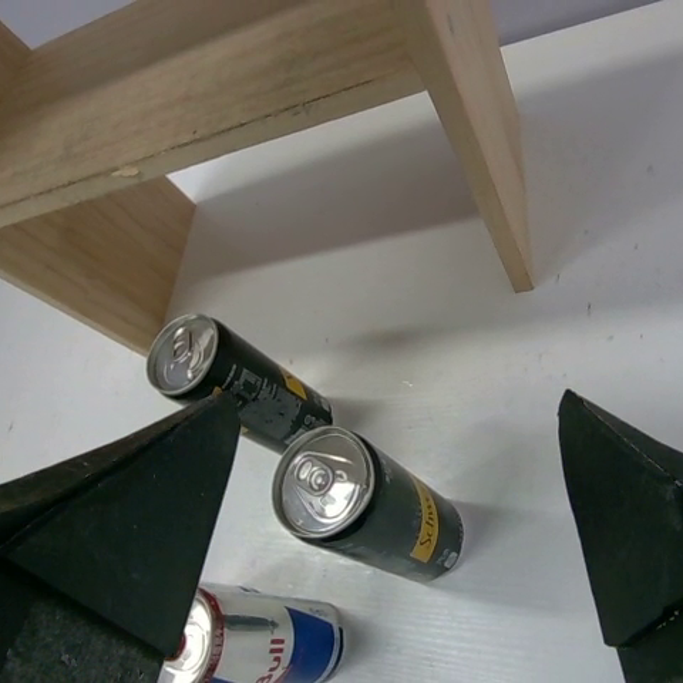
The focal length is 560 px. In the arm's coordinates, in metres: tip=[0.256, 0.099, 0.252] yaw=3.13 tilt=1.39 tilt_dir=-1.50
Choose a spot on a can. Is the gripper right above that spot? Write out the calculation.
Can: pixel (342, 497)
Spot straight below the gripper: (564, 544)
Offset right in the image ≈ -0.074 m
Offset up in the image ≈ 0.003 m
Image right, in the arm's axes = (cos(yaw), sin(yaw)) = (cos(3.13), sin(3.13)) = (-1.000, 0.012)
Image up, in the arm's axes = (-sin(yaw), cos(yaw)) = (-0.012, -1.000)
Move = offset right × image right + offset up × image up = -0.074 × (-1.000, 0.012) + 0.003 × (-0.012, -1.000) = (0.074, -0.004) m
New position = tip + move = (0.256, 0.099) + (0.074, -0.004) = (0.330, 0.095) m
Length of the move = √(0.074² + (-0.004)²) = 0.074 m
Lined up (within 0.02 m)? 0.074 ≥ 0.02, so no
